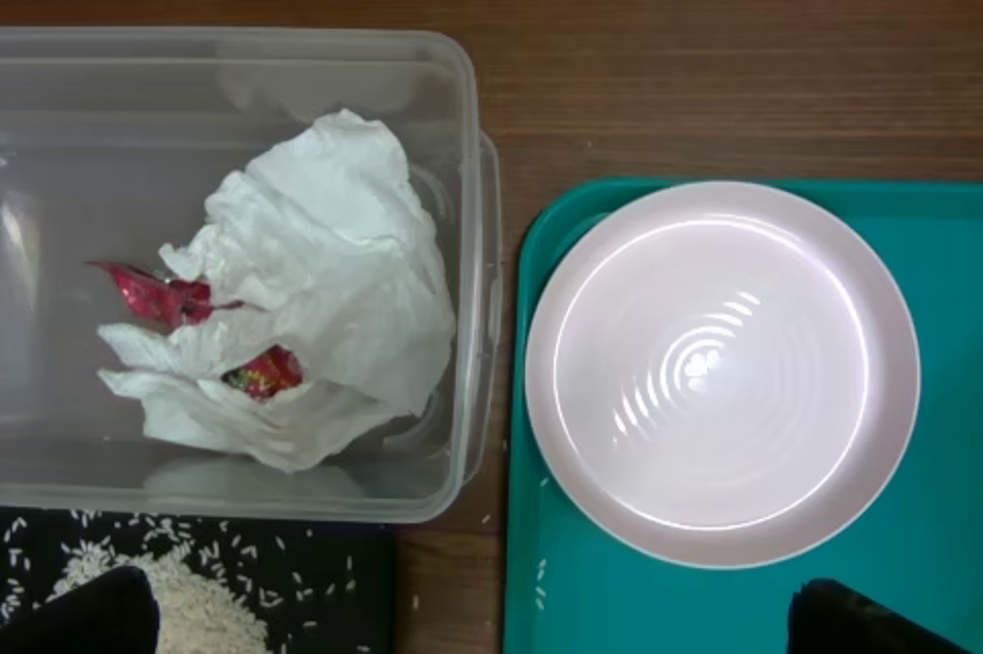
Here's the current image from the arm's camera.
Operator: how far is the white plate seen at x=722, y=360 off the gripper centerline, left or right?
Robot: right: 0.124 metres
Operator: Is the fingertip distance to the white napkin seen at x=313, y=248 shorter than 0.35 metres? True or false?
Robot: true
Operator: Quick check: fingertips to the white plate, along the approach axis, how far?
Robot: 0.230 metres
